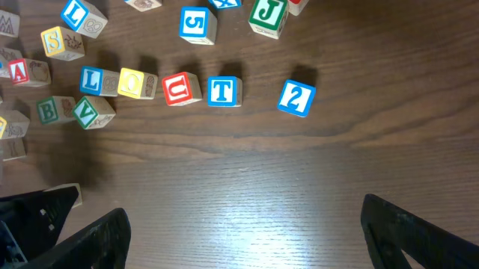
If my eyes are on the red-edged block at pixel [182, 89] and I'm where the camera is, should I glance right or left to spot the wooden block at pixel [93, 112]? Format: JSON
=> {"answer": "left"}
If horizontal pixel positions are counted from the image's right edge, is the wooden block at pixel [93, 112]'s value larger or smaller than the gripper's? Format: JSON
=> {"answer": "larger"}
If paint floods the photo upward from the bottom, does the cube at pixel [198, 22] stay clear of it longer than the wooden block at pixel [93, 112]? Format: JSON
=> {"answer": "yes"}
